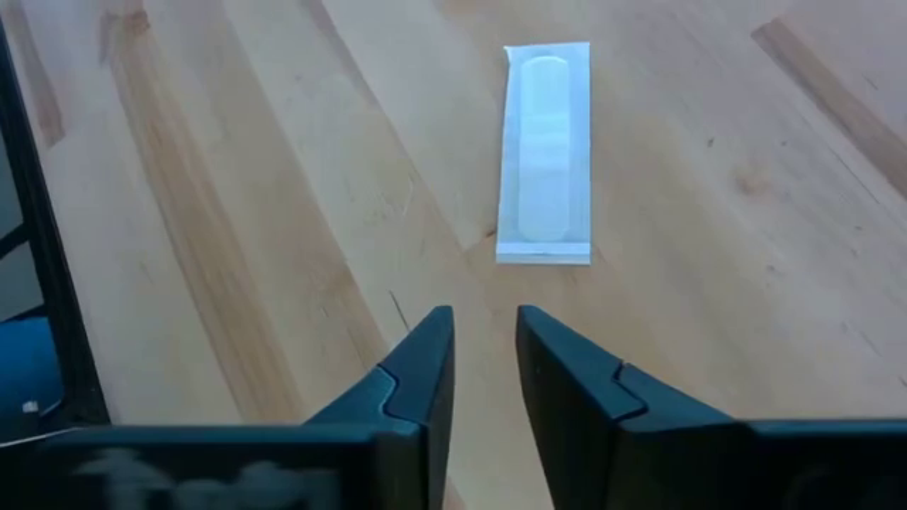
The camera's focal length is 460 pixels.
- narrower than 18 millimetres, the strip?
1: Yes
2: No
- 2: No
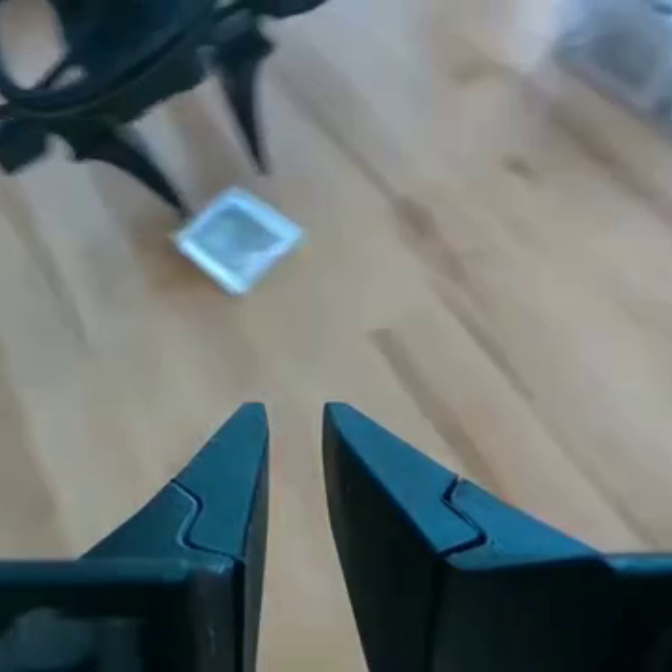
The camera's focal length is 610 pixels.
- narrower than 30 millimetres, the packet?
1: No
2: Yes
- 1: No
